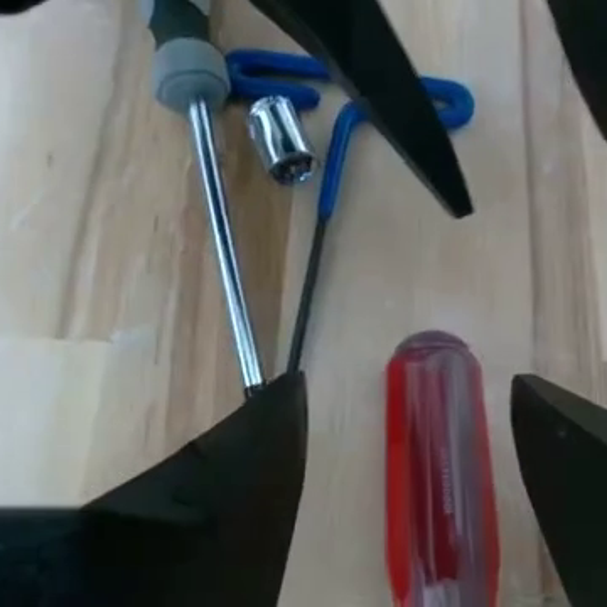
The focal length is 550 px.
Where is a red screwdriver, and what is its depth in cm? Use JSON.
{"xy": [442, 503], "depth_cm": 11.7}
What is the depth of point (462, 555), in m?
0.114
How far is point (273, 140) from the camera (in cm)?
15.7
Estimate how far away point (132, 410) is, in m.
0.141
